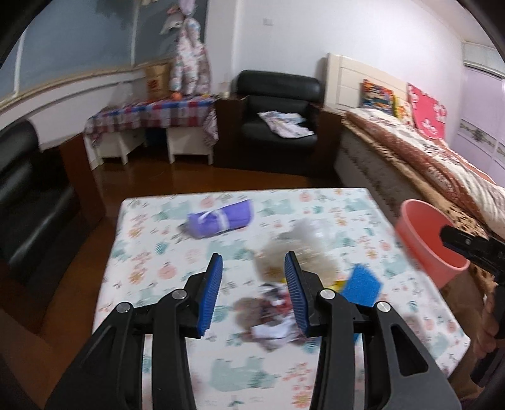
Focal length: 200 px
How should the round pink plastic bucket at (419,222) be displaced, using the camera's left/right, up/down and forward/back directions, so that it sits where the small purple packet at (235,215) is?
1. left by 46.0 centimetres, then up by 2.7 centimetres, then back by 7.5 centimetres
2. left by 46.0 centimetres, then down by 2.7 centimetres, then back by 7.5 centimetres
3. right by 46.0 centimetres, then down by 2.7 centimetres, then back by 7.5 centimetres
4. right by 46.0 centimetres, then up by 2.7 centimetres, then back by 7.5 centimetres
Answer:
1. left by 46.0 centimetres, then up by 2.7 centimetres, then back by 7.5 centimetres
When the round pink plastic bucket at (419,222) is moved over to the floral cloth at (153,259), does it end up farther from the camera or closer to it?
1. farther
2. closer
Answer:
2. closer
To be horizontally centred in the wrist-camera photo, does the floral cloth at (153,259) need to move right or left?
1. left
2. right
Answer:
2. right
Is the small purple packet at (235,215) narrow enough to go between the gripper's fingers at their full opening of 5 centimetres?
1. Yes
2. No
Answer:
1. Yes
